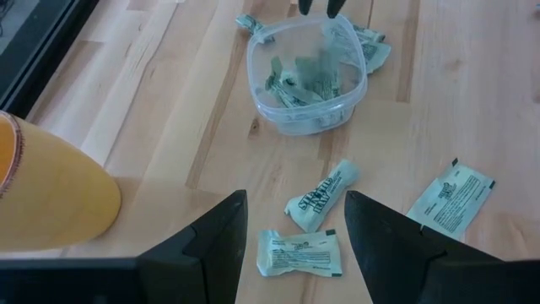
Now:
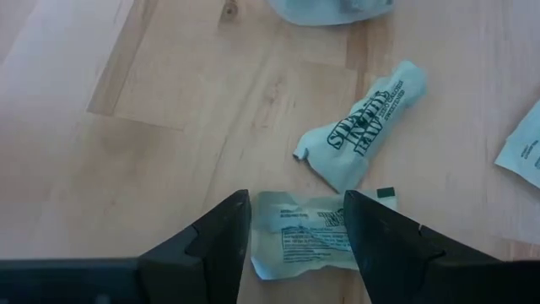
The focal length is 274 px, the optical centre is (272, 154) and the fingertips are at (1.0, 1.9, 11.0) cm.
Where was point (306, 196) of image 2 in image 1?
[287, 234]
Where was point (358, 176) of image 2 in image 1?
[317, 223]
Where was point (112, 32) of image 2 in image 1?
[196, 144]
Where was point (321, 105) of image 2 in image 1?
[301, 182]
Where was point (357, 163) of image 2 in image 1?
[315, 217]
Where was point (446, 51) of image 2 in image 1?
[379, 147]
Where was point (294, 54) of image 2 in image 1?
[288, 152]
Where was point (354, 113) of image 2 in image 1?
[313, 190]
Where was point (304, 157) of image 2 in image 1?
[288, 213]
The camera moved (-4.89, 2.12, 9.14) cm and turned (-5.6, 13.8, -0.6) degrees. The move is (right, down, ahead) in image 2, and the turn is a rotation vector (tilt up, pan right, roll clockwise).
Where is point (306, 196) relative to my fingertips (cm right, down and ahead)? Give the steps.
Match in image 1: (287, 234)
Lens distortion: small
Corrected for the turn = (287, 234) rotated by (5.6, -13.8, 0.6) degrees = (220, 206)
Parallax in x = 220 - 306 = -86 px
Pixels from centre = 220 - 272 = -52 px
Depth = (focal length * move right - pixels from centre * move ahead) / parallax = (274 * (-4.89) - (-52) * 9.14) / (-86) = (-1339.86 - (-475.28)) / (-86) = -864.58 / (-86) = 10.1 cm
Right of the camera = (x - centre x) * depth / focal length = (306 - 272) * 10.1 / 274 = 1.3 cm
Down from the camera = (y - centre y) * depth / focal length = (196 - 154) * 10.1 / 274 = 1.5 cm
Offset = (right, down, depth) - fingertips = (1.3, 1.5, 10.1) - (1.0, 1.9, 11.0) = (0.3, -0.4, -0.9) cm
Between the fingers? yes
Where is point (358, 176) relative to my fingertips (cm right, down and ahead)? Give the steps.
Match in image 1: (317, 223)
Lens distortion: small
Corrected for the turn = (317, 223) rotated by (5.6, -13.8, 0.6) degrees = (250, 195)
Parallax in x = 250 - 358 = -108 px
Pixels from centre = 250 - 272 = -22 px
Depth = (focal length * move right - pixels from centre * move ahead) / parallax = (274 * (-4.89) - (-22) * 9.14) / (-108) = (-1339.86 - (-201.08)) / (-108) = -1138.78 / (-108) = 10.5 cm
Right of the camera = (x - centre x) * depth / focal length = (358 - 272) * 10.5 / 274 = 3.3 cm
Down from the camera = (y - centre y) * depth / focal length = (176 - 154) * 10.5 / 274 = 0.8 cm
Offset = (right, down, depth) - fingertips = (3.3, 0.8, 10.5) - (1.0, 1.9, 11.0) = (2.3, -1.1, -0.5) cm
Between the fingers? maybe
